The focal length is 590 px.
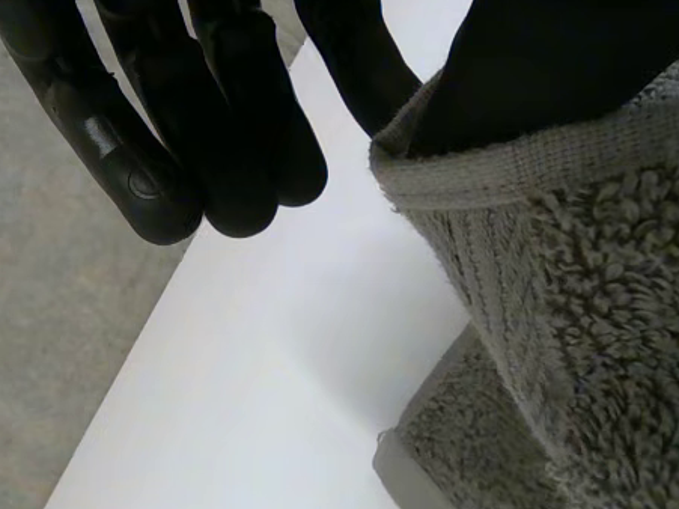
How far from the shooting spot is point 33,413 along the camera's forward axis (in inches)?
20.17

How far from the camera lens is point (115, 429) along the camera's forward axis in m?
0.472

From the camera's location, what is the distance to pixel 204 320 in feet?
1.416

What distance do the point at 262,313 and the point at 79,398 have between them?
270mm

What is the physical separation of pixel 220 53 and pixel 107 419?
44.7cm

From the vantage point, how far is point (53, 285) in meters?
0.501

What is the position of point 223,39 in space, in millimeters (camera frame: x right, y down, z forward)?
(-27, -50, 135)

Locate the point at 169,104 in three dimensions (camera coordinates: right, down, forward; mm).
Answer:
(-36, -32, 122)

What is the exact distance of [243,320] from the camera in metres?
0.380

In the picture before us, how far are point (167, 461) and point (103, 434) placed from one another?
155mm

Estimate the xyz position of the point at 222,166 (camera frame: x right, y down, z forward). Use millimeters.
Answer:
(-25, -18, 122)

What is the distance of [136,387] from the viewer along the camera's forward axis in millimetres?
479

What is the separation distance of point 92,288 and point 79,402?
108mm

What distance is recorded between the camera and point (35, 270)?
49.2 cm

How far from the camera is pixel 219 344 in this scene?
1.279 feet

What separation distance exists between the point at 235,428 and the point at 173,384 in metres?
0.113

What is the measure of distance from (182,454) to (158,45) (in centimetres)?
29.2

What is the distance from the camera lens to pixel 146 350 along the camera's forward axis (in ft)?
1.654
